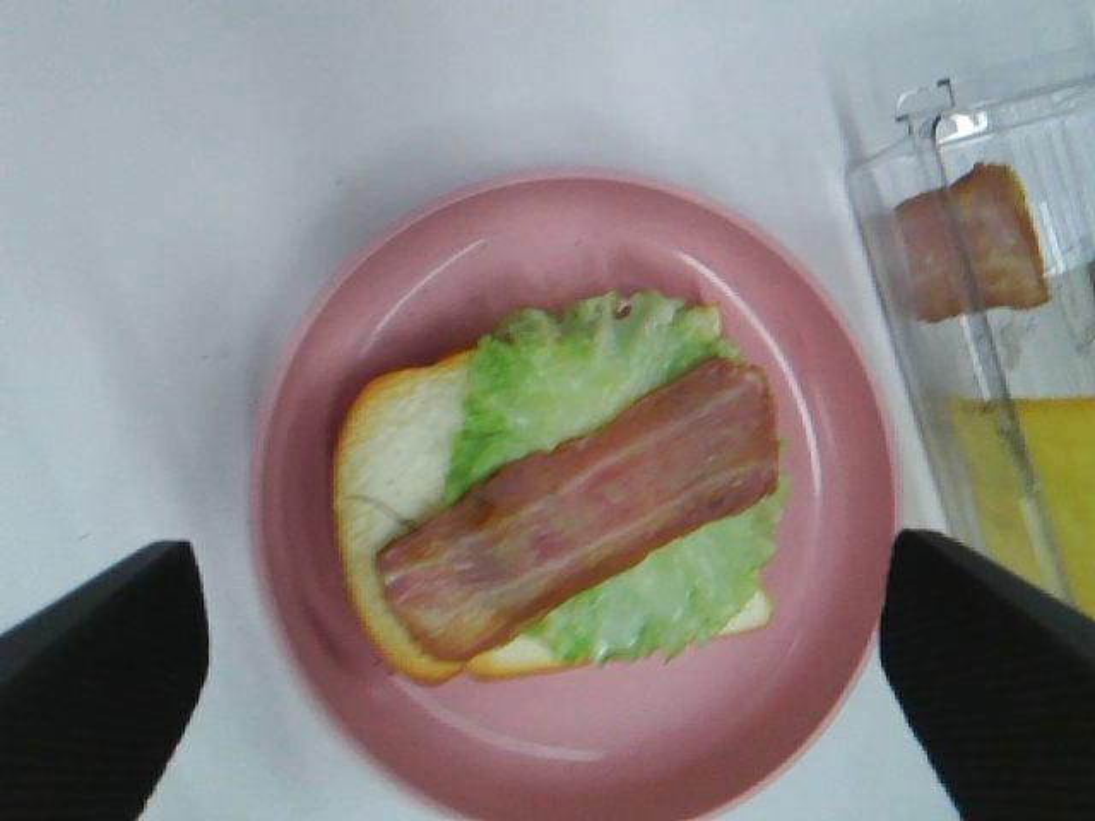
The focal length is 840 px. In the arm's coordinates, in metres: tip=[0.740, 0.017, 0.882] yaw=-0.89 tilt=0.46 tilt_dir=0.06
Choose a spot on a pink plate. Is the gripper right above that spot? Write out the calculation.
Pink plate: at (647, 739)
Going straight down, the gripper lands at: (407, 482)
Offset right in the image ≈ 0.083 m
Offset up in the image ≈ -0.087 m
Image right, in the arm's axes = (cos(yaw), sin(yaw)) = (cos(-0.89), sin(-0.89)) = (0.629, -0.777)
Image up, in the arm's axes = (-sin(yaw), cos(yaw)) = (0.777, 0.629)
Move = offset right × image right + offset up × image up = 0.083 × (0.629, -0.777) + (-0.087) × (0.777, 0.629) = (-0.015, -0.119) m
Target = tip + move = (0.740, 0.017) + (-0.015, -0.119) = (0.725, -0.102) m
Length of the move = √((-0.015)² + (-0.119)²) = 0.120 m
Lined up (within 0.02 m)? 0.120 ≥ 0.02, so no
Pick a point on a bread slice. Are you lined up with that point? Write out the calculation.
Bread slice: at (401, 426)
Going straight down, the gripper lands at: (407, 482)
Offset right in the image ≈ -0.002 m
Offset up in the image ≈ 0.017 m
Image right, in the arm's axes = (cos(yaw), sin(yaw)) = (cos(-0.89), sin(-0.89)) = (0.629, -0.777)
Image up, in the arm's axes = (-sin(yaw), cos(yaw)) = (0.777, 0.629)
Move = offset right × image right + offset up × image up = -0.002 × (0.629, -0.777) + 0.017 × (0.777, 0.629) = (0.012, 0.012) m
Target = tip + move = (0.740, 0.017) + (0.012, 0.012) = (0.752, 0.029) m
Length of the move = √(0.012² + 0.012²) = 0.017 m
Lined up (within 0.02 m)? 0.017 < 0.02, so yes
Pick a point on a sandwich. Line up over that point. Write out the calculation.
Sandwich: at (560, 495)
Going straight down, the gripper lands at: (407, 482)
Offset right in the image ≈ 0.044 m
Offset up in the image ≈ -0.002 m
Image right, in the arm's axes = (cos(yaw), sin(yaw)) = (cos(-0.89), sin(-0.89)) = (0.629, -0.777)
Image up, in the arm's axes = (-sin(yaw), cos(yaw)) = (0.777, 0.629)
Move = offset right × image right + offset up × image up = 0.044 × (0.629, -0.777) + (-0.002) × (0.777, 0.629) = (0.026, -0.035) m
Target = tip + move = (0.740, 0.017) + (0.026, -0.035) = (0.766, -0.018) m
Length of the move = √(0.026² + (-0.035)²) = 0.044 m
Lined up to begin with (within 0.02 m)? 0.044 ≥ 0.02, so no
